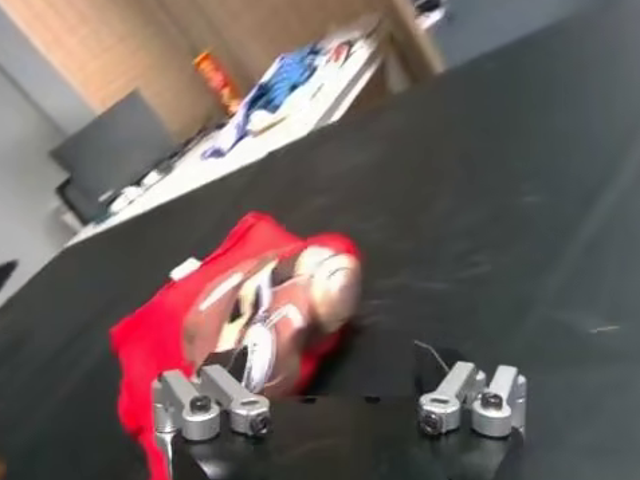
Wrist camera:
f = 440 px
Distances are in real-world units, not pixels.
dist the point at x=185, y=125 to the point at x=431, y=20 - 128 inches.
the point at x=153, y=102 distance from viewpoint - 70 inches.
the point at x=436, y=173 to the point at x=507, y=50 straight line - 8 inches.
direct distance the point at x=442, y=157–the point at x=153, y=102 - 65 inches.
